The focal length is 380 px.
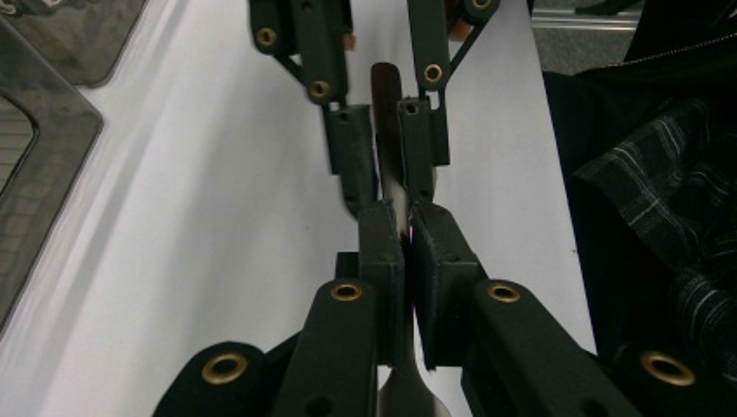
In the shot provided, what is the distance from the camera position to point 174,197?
20.1cm

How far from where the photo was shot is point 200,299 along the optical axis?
0.576 feet

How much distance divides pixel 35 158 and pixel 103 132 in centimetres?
4.6

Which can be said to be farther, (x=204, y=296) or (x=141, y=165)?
(x=141, y=165)

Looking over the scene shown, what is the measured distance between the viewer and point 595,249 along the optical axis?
0.264 metres

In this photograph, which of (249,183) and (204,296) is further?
(249,183)

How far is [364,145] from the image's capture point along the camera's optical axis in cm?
12.4

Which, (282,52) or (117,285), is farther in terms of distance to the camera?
(117,285)

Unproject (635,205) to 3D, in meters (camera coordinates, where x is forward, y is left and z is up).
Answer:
(0.256, -0.182, 0.002)

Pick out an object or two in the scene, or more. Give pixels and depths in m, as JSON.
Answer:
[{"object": "utensil", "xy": [388, 131], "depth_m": 0.126}]

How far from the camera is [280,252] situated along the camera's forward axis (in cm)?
18.5

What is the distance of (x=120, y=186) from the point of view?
0.671ft

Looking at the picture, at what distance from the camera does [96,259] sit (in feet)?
0.611

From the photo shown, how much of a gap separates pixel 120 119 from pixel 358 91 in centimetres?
14.5

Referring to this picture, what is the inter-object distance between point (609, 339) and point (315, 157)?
22.5 centimetres

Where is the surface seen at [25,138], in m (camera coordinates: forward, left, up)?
(0.176, 0.161, 0.033)

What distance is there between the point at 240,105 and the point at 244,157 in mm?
39

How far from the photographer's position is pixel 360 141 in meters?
0.124
